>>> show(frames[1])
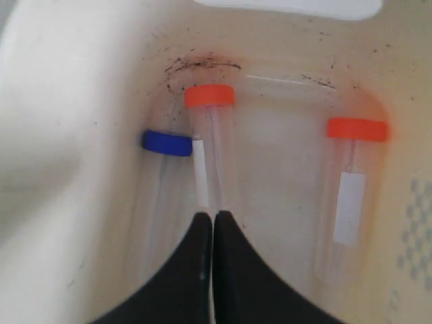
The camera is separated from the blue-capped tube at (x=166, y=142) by 23.3 centimetres.
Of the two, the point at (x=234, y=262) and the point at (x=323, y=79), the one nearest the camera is the point at (x=234, y=262).
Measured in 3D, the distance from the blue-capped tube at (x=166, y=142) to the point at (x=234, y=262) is 15.7 centimetres.
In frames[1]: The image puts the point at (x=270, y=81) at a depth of 23.6 centimetres.
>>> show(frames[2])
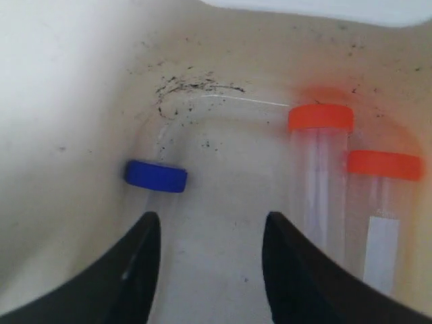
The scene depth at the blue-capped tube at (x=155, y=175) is 19.4 centimetres.
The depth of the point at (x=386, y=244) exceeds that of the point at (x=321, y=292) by 11.5 centimetres.
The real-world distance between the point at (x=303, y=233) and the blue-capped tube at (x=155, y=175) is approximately 9.2 centimetres.
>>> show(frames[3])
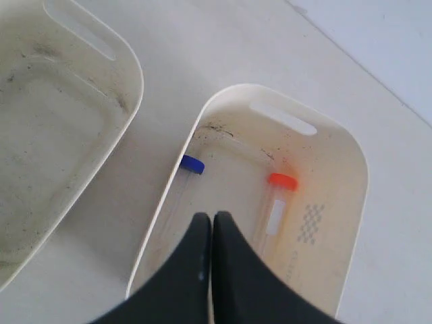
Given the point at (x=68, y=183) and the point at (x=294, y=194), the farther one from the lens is the point at (x=294, y=194).
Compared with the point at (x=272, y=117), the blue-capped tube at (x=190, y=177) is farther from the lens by 5.9 centimetres.
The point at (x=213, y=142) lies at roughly 43.2 centimetres from the camera.
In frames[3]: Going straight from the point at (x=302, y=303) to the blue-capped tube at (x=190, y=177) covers 35.3 centimetres.
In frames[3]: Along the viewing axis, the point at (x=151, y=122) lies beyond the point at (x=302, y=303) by 34.7 centimetres.
